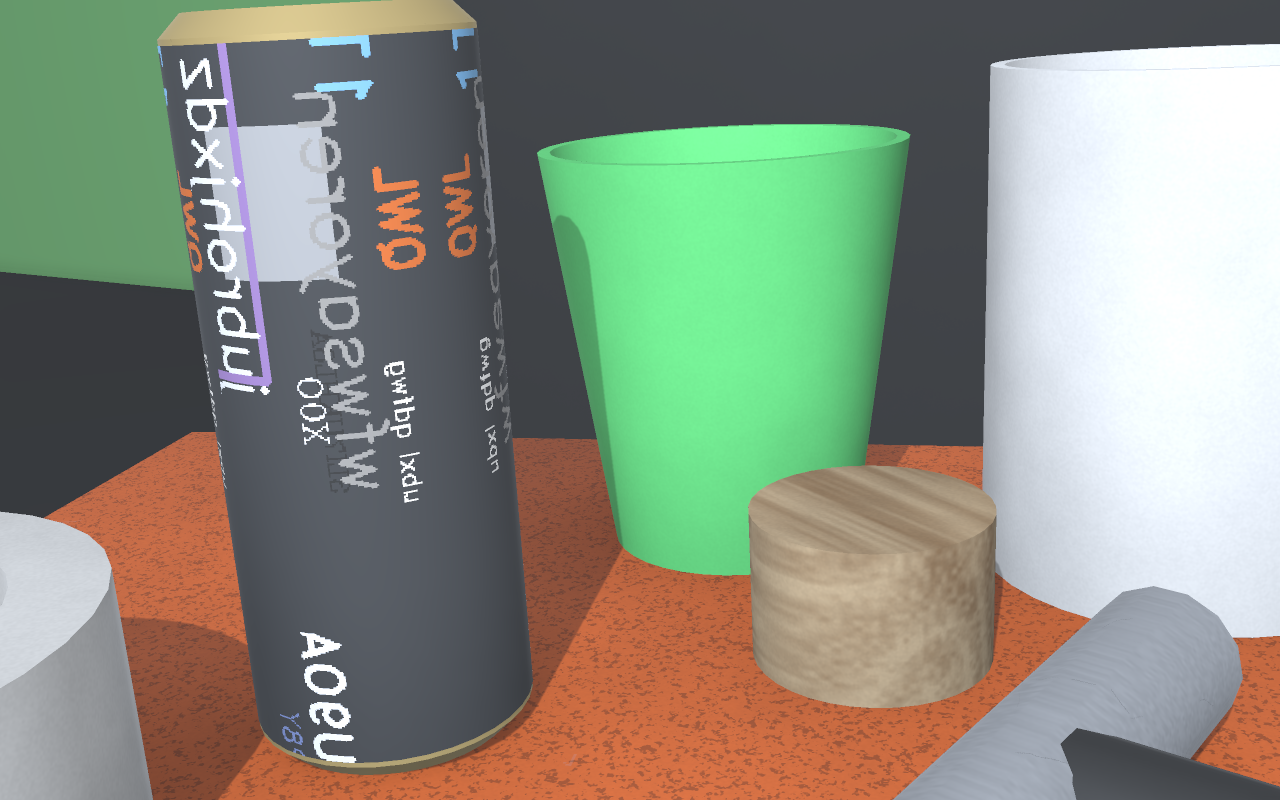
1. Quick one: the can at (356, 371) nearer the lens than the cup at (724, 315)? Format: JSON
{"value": true}
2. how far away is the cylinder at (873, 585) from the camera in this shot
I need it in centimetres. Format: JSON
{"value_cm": 24.9}
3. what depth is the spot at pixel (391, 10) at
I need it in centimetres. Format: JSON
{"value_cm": 20.9}
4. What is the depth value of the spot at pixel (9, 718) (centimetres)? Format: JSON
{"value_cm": 18.1}
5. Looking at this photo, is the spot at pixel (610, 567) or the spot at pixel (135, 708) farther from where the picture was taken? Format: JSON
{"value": "spot at pixel (610, 567)"}
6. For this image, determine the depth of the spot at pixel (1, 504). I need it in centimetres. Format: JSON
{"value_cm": 232.4}
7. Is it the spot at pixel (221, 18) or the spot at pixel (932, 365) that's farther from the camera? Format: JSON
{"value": "spot at pixel (932, 365)"}
